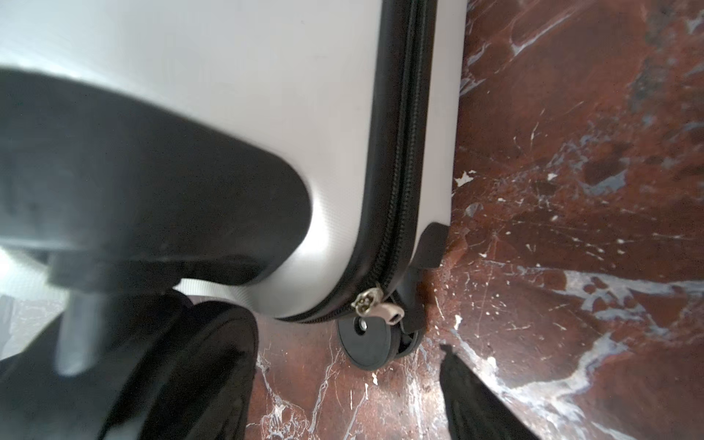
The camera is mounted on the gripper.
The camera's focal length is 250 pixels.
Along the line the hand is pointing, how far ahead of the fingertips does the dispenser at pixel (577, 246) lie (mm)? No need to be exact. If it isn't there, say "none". none
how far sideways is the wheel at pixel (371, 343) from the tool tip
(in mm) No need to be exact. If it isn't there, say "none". Right 22 mm
